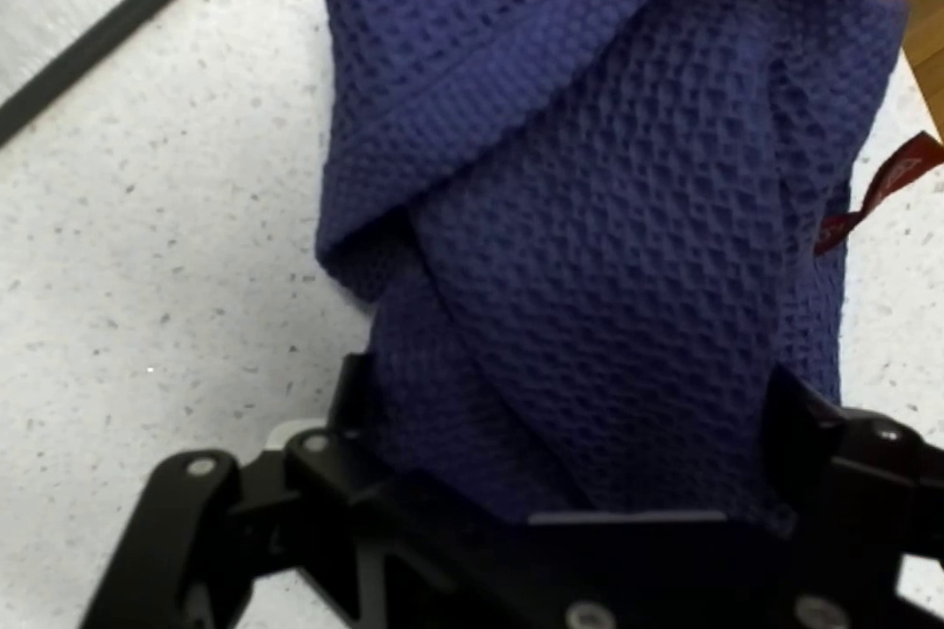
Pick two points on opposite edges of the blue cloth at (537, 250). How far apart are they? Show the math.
True size ≈ 13.0 cm
Endpoints: (316, 245), (843, 259)
Apparent size = √((843 - 316)² + (259 - 245)²) = 527 px
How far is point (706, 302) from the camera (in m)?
0.13
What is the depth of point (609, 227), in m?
0.13
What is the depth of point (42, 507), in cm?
19.6
